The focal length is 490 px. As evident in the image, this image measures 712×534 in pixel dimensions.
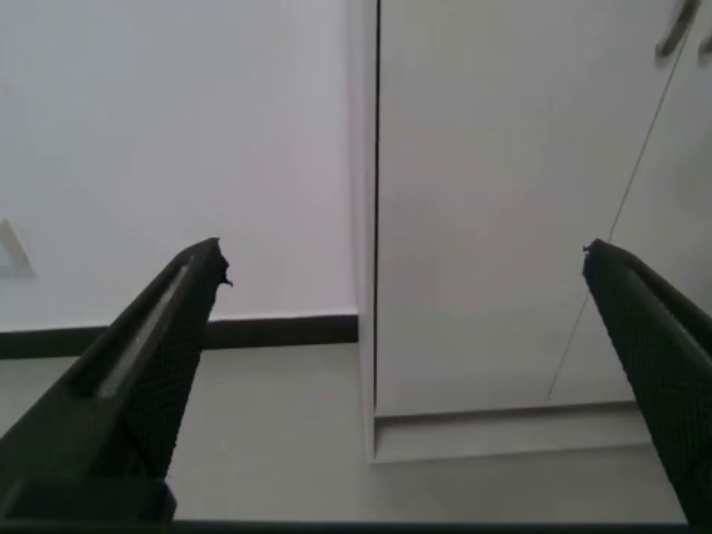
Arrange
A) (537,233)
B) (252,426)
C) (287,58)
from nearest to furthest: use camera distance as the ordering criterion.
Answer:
(537,233)
(287,58)
(252,426)

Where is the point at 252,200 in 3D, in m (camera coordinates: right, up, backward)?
(-0.141, 0.090, -0.660)

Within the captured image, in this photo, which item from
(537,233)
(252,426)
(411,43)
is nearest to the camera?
(411,43)

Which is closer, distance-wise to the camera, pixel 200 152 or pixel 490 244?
pixel 490 244

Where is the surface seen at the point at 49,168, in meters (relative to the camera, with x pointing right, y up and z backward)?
(-0.391, 0.125, -0.616)

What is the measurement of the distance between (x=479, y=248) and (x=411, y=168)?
0.359ft

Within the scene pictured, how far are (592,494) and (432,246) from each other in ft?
1.575

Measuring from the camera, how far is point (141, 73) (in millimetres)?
560

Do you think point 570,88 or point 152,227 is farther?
point 152,227

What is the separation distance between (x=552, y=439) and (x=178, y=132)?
674mm

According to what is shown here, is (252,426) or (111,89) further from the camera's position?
(252,426)

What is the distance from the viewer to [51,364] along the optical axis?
2.583 ft

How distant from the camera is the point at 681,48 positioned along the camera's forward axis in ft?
1.122

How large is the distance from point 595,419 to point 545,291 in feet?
1.192

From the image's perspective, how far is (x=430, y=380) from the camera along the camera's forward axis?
55.5 cm

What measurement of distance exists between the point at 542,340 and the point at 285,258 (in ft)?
1.241

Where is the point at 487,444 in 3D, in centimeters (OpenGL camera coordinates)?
(19.0, -25.8, -68.8)

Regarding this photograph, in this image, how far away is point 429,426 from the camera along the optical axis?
0.701m

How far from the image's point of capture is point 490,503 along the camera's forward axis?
0.642 m

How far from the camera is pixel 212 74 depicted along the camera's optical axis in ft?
1.857

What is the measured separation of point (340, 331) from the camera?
0.805 meters

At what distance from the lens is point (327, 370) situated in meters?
0.783

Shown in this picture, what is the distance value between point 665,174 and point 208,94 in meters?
0.491
